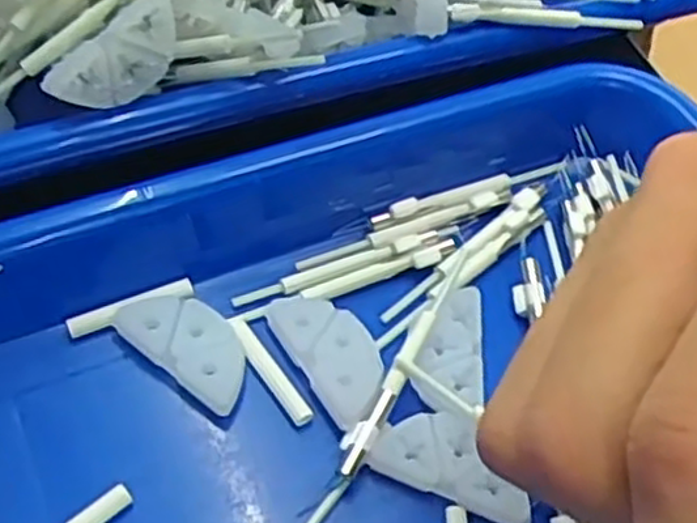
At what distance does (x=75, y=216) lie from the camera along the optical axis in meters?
0.223

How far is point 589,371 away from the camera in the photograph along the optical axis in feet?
0.401

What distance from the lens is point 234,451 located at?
21.7 cm

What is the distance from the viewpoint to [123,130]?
0.242m

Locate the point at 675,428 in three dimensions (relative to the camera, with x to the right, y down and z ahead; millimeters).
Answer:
(39, 20, 107)

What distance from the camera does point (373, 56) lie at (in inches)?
10.32

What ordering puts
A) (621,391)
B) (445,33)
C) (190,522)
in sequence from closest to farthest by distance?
(621,391) → (190,522) → (445,33)

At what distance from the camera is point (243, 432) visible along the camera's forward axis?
0.220 meters

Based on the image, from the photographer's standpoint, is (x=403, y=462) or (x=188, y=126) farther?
(x=188, y=126)

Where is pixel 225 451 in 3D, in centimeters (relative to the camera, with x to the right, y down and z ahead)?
(-3.0, 4.6, 21.6)

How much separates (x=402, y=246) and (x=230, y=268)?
0.161 feet

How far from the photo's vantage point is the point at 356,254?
252mm

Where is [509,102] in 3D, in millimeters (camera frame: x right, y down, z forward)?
(49, -48, 267)

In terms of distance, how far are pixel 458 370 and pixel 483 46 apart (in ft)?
0.351

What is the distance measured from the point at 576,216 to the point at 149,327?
127 mm

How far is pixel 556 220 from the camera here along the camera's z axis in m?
0.267

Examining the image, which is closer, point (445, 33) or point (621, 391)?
point (621, 391)

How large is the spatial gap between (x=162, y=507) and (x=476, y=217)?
0.122 metres

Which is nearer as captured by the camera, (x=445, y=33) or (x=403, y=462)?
(x=403, y=462)

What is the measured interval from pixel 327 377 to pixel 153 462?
47 millimetres

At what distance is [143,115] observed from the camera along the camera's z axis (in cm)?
24.1

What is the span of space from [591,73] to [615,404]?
0.585 ft

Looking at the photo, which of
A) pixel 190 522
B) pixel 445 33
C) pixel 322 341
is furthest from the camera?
pixel 445 33
